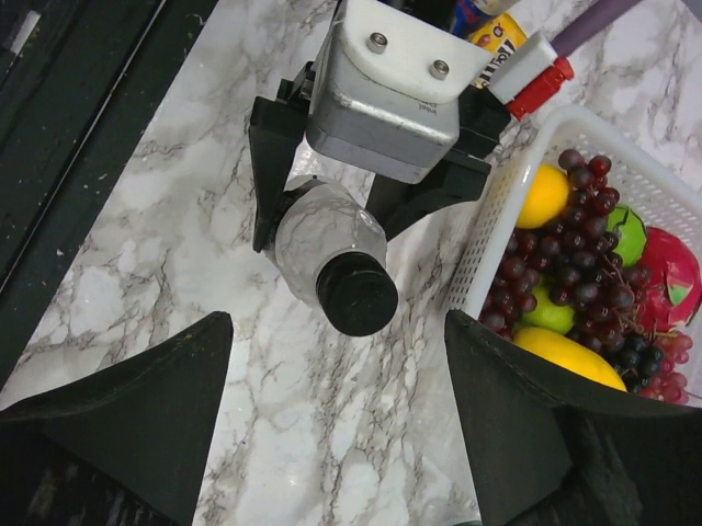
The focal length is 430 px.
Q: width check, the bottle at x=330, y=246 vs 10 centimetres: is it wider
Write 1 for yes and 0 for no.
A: 0
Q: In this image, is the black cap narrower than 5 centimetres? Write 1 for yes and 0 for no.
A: 1
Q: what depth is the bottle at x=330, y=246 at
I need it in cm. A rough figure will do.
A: 20 centimetres
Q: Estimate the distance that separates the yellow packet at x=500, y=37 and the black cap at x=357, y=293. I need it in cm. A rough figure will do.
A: 41 centimetres
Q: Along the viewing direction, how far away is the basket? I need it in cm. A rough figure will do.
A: 45 centimetres
